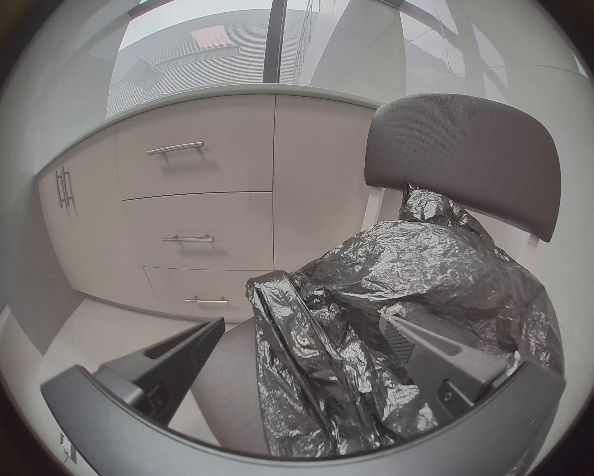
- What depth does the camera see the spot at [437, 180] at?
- 21.3 centimeters
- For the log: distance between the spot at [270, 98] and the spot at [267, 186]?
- 20.0 centimeters
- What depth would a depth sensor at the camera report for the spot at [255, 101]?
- 28.4 centimeters
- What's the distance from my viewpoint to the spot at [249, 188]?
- 36.7 centimeters
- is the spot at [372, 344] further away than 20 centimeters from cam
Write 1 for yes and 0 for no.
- 0
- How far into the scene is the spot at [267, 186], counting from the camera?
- 37.1 centimeters
